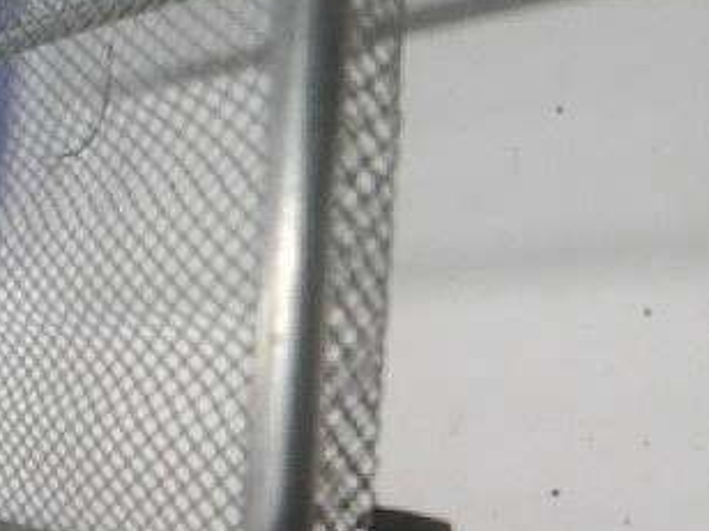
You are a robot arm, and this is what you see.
measured depth of point x=677, y=270 ... 204 millimetres.
Euclidean distance point x=549, y=54 to point x=562, y=495 ... 87 millimetres.
range to point x=549, y=54 ... 230 millimetres.
d(point x=300, y=516, point x=369, y=299) ... 21 millimetres.
nearer of point x=70, y=483 and point x=369, y=299 ... Point x=369, y=299.
point x=461, y=350 z-depth ... 233 millimetres.
camera range to point x=562, y=495 ... 213 millimetres.
